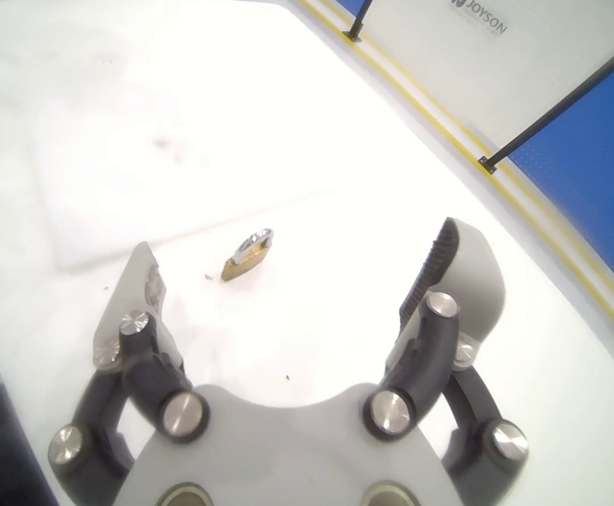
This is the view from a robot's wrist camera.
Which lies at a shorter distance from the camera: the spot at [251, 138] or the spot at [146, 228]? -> The spot at [146, 228] is in front.
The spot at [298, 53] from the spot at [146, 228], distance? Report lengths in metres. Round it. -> Close to 0.43 metres.
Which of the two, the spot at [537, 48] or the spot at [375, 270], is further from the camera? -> My answer is the spot at [537, 48].
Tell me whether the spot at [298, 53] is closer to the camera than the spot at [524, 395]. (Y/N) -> N
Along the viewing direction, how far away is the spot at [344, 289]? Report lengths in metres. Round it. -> About 0.29 metres from the camera.
